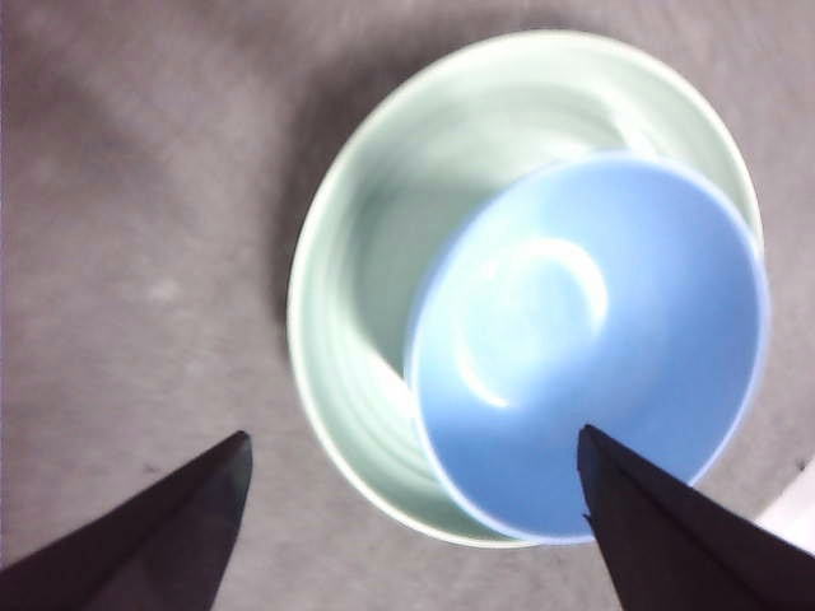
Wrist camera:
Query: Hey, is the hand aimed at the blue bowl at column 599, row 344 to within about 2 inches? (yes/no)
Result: No
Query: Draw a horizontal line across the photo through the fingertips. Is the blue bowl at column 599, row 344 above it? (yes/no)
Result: Yes
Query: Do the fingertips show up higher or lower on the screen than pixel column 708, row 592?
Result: Higher
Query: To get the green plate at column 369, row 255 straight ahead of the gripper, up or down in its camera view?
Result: Up
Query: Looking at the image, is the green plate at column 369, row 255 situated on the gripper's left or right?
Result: Left
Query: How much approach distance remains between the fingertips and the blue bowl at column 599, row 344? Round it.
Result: 5 inches
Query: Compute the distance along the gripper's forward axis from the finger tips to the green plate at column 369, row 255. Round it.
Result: 4 inches
